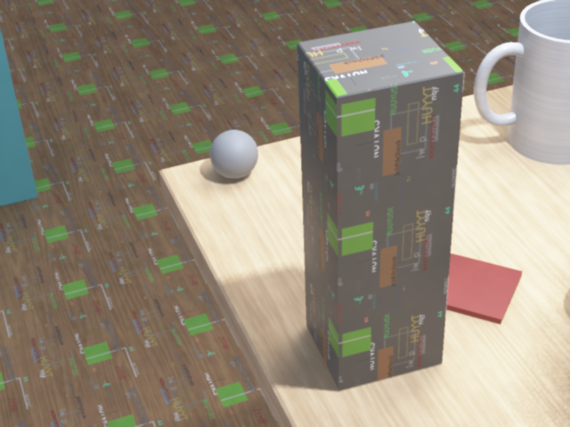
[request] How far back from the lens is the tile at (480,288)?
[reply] About 724 millimeters
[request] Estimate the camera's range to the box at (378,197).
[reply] About 574 millimeters
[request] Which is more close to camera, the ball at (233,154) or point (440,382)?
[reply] Point (440,382)
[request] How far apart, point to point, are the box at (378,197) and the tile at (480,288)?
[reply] About 183 millimeters
